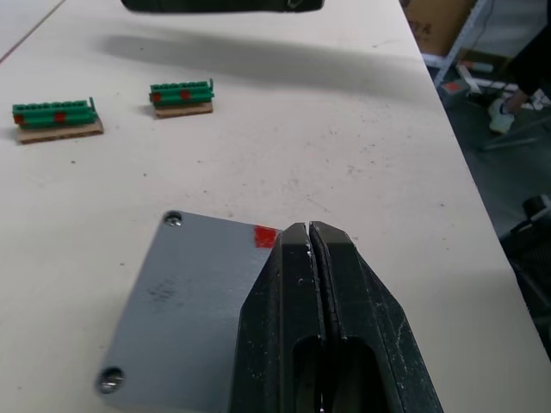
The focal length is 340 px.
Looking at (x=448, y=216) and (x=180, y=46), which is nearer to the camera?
(x=448, y=216)

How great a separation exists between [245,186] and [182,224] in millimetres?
94

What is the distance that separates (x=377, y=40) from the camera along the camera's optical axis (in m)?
0.412

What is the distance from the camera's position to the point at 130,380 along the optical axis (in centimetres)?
10.1

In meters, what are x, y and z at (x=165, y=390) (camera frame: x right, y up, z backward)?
(-0.033, -0.056, -0.101)

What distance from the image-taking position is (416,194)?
0.253 m

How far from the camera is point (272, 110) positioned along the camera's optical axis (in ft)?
0.938

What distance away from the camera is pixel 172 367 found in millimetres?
105

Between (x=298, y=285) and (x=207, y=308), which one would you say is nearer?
(x=298, y=285)

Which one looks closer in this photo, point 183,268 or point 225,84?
point 183,268

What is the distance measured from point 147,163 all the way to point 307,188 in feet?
0.362

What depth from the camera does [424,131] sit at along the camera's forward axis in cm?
30.8

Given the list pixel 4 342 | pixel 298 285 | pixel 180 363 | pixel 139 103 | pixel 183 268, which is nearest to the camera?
pixel 298 285

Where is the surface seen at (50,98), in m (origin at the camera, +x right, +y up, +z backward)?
(-0.171, 0.082, -0.254)

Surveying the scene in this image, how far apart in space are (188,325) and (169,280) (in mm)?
19

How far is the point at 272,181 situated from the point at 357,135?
3.80 inches

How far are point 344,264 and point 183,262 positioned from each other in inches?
2.97

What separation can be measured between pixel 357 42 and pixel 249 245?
352 millimetres

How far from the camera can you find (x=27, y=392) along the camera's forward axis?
13.9 cm

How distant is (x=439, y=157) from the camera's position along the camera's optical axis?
0.944 feet

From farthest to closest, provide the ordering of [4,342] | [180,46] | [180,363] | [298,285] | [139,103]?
[180,46] → [139,103] → [4,342] → [180,363] → [298,285]

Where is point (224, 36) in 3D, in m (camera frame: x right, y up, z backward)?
(-0.053, 0.176, -0.349)

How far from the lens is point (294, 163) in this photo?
250mm
